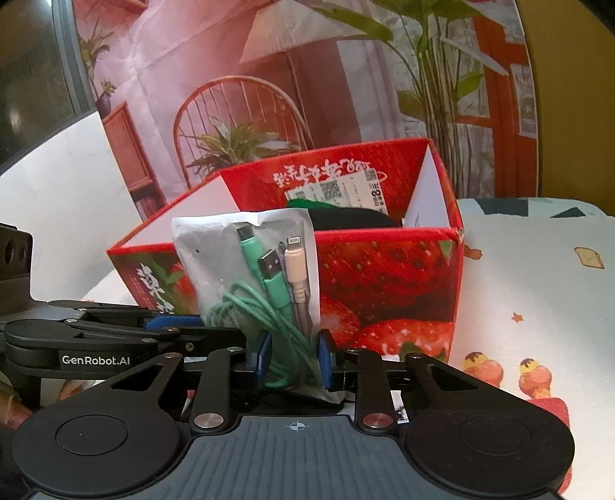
> Which one is farther, camera-wise: the spot at pixel [464, 164] or the spot at pixel [361, 248]?
The spot at pixel [464, 164].
> How far away does the spot at pixel [345, 267] sit from the point where this was shot?
About 15.2 cm.
> Is it the spot at pixel [273, 324] or the spot at pixel [266, 167] that's farther from the camera?
The spot at pixel [266, 167].
> Can you tell me whether the spot at pixel [137, 83] or the spot at pixel [80, 324] is closer to the camera?
The spot at pixel [80, 324].
> Estimate the real-world distance between the spot at pixel [266, 167] and the spot at pixel [80, 324].
About 31.7 cm.
